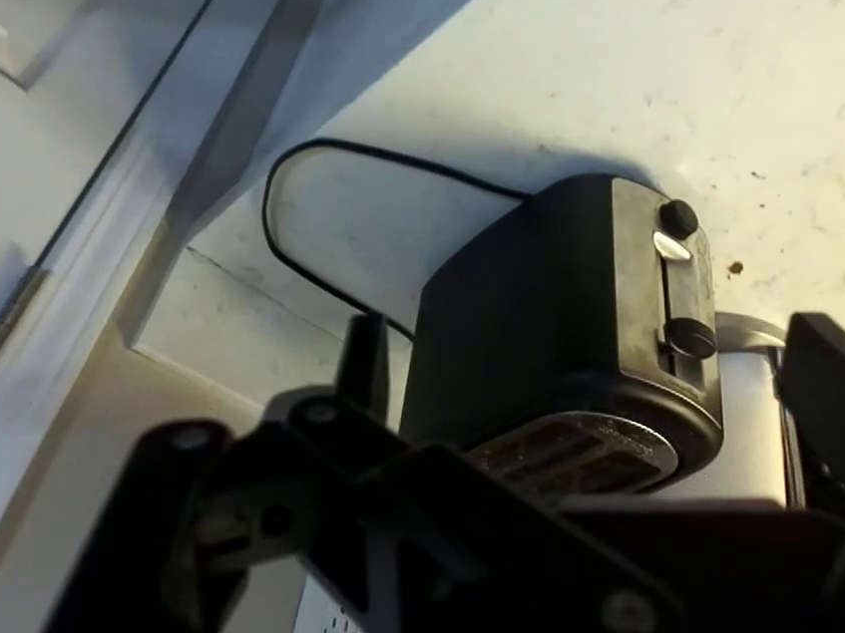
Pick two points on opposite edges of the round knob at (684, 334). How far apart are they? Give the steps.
Physical size ≈ 3.3 cm
Endpoints: (664, 328), (715, 345)
Apparent size = sqrt((715 - 664)^2 + (345 - 328)^2) = 54 px
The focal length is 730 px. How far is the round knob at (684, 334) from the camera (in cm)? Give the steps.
Distance = focal length * physical size / apparent size = 730 * 3.3 / 54 = 44.6 cm
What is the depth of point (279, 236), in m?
0.64
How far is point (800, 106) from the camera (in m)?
0.47
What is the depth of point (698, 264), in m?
0.51
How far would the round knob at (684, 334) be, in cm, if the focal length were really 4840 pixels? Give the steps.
Distance = focal length * physical size / apparent size = 4840 * 3.3 / 54 = 295.8 cm
